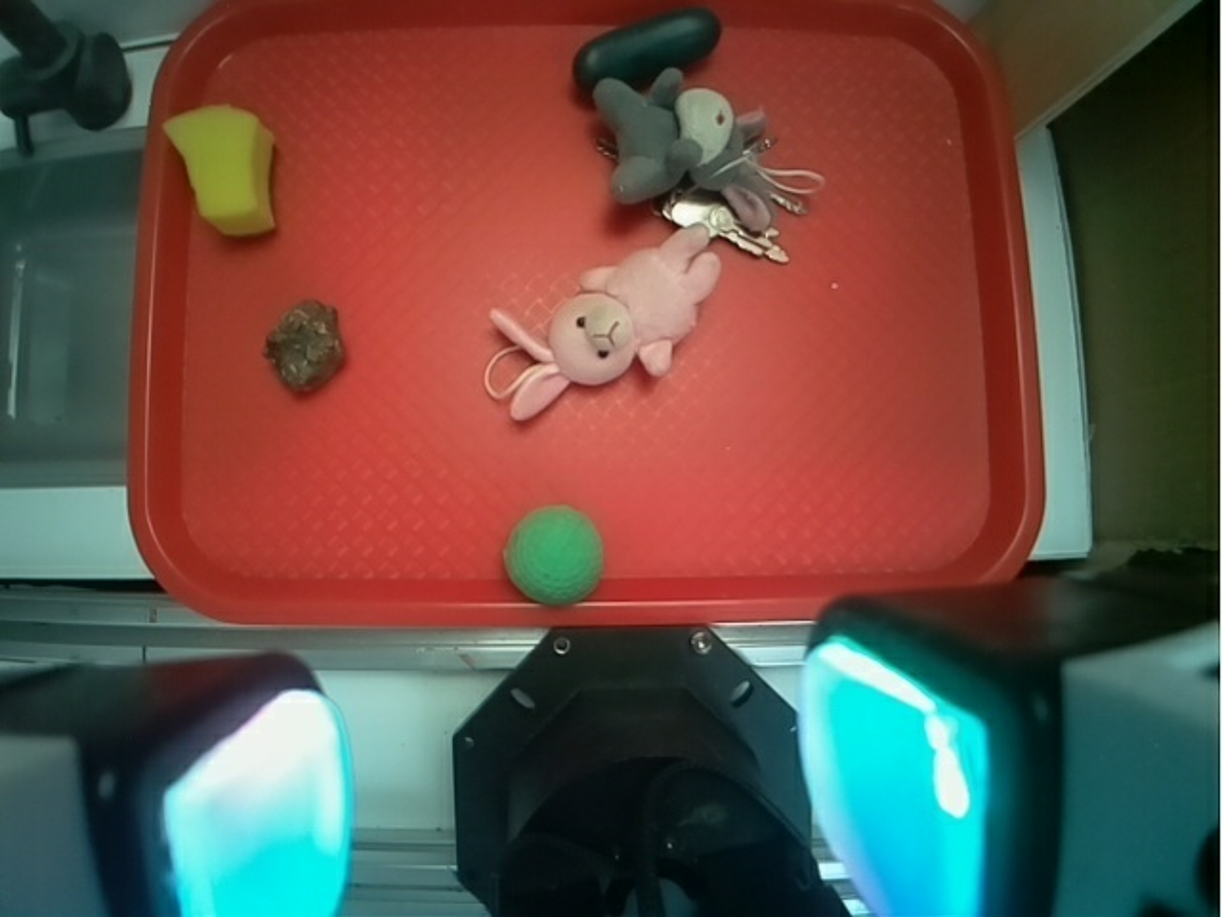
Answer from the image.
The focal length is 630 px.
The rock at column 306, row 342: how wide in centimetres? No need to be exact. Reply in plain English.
4 centimetres
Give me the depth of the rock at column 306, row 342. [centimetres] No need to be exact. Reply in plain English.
28 centimetres or so.
